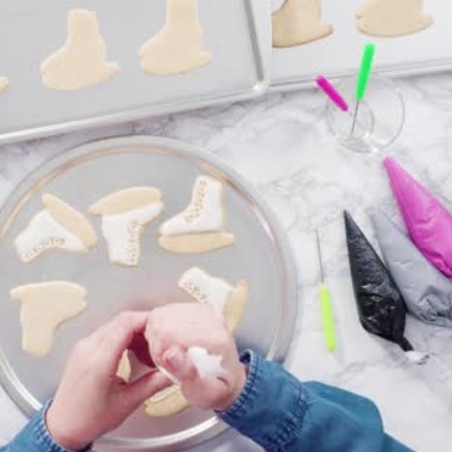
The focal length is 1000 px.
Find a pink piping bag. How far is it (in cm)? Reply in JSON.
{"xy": [432, 227], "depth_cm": 104.2}
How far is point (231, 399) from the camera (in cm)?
94.0
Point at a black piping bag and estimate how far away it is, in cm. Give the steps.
Location: (376, 293)
Endpoints: (344, 211), (413, 362)
Size in the image = √((413 − 344)² + (362 − 211)²) = 166 px
True size ≈ 17.2 cm
Depth = focal length × true size / size in the image = 1000 × 17.2 / 166 = 103.6 cm
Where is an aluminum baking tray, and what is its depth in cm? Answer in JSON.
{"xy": [130, 283], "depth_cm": 104.9}
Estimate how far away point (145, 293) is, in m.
1.049
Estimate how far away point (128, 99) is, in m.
1.042
